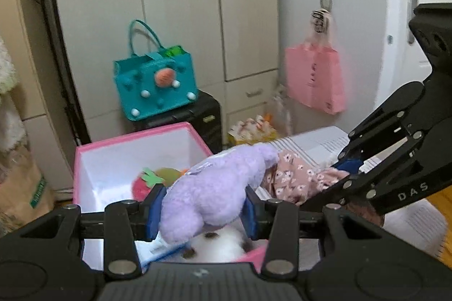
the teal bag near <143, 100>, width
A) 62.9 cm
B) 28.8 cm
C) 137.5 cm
B)
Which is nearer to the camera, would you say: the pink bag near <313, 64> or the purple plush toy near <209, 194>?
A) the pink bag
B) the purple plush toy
B)
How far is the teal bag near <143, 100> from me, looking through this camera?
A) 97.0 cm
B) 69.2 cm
A)
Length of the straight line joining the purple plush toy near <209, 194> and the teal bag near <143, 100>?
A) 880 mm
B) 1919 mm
A)
